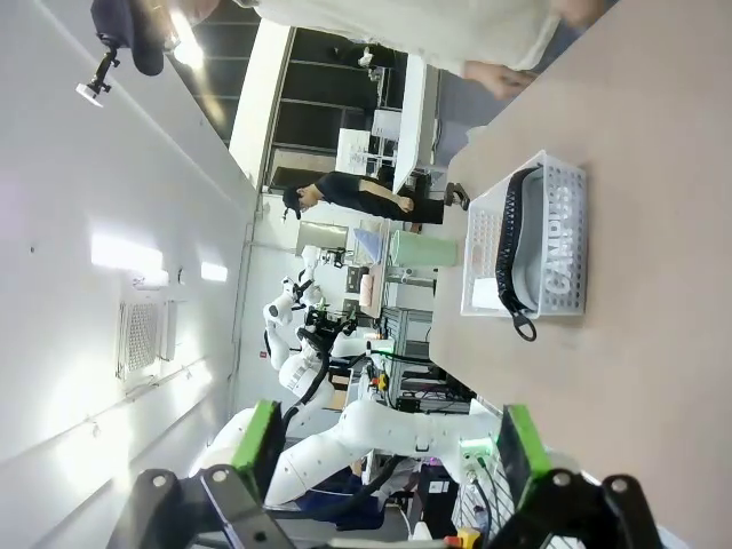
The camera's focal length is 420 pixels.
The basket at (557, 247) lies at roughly 534 mm from the camera.
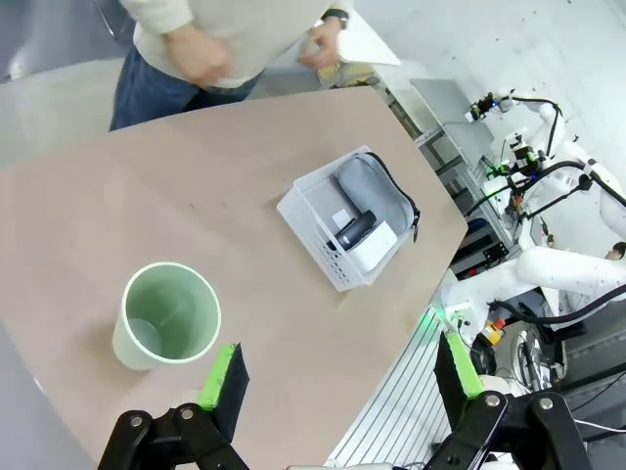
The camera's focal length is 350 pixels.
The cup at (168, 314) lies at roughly 373 mm from the camera.
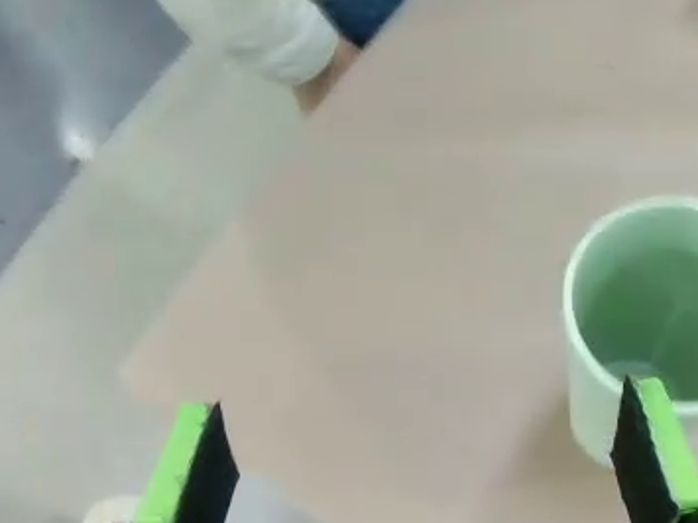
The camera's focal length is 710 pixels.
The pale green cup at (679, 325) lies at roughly 333 mm from the camera.
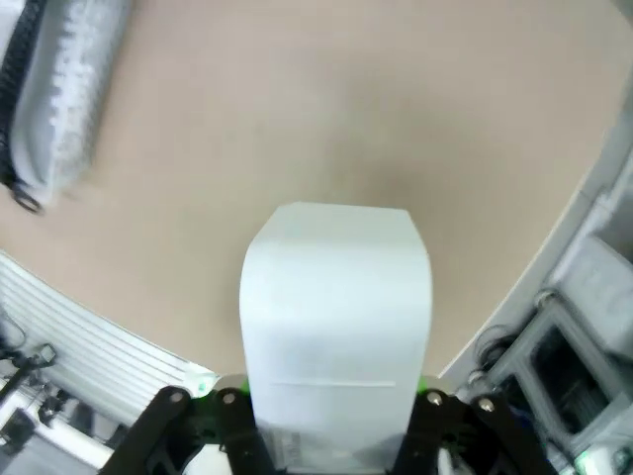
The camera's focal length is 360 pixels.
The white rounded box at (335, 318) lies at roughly 79 mm from the camera.
